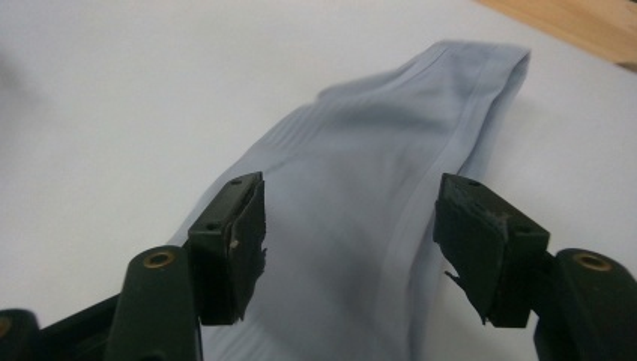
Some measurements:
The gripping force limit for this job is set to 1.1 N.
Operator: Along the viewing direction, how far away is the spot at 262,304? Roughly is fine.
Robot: 172 millimeters
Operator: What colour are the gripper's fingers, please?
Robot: The gripper's fingers are black.
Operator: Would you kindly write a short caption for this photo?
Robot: Robot gripper poised over folded fabric
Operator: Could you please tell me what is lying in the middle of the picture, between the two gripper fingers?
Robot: It is a piece of cloth with a folded edge.
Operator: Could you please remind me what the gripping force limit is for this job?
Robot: The gripping force limit is 1.1 N.
